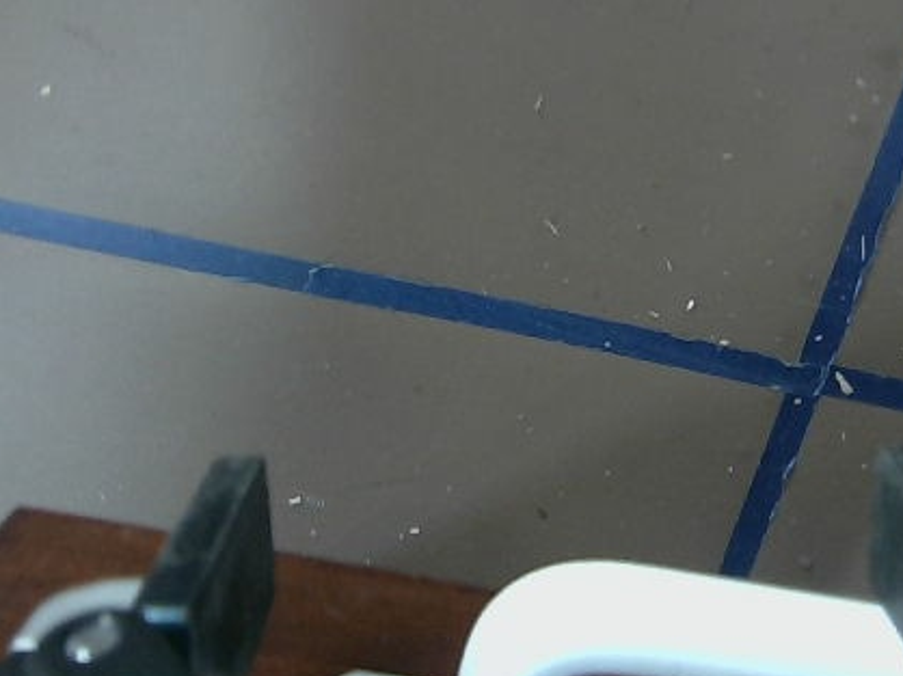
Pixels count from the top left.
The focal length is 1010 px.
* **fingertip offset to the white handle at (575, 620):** Right: 1 mm, down: 28 mm, forward: 0 mm
